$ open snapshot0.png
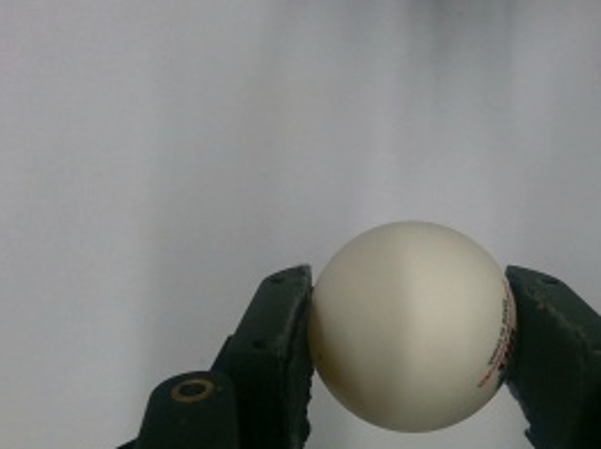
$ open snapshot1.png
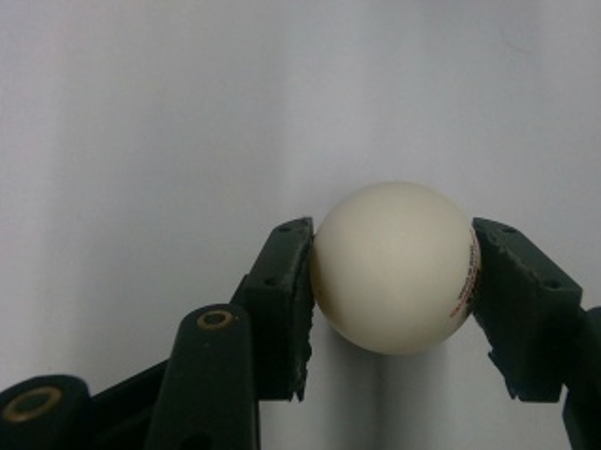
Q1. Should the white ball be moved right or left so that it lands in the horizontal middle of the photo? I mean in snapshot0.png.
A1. Left.

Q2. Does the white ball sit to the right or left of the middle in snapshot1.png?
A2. Right.

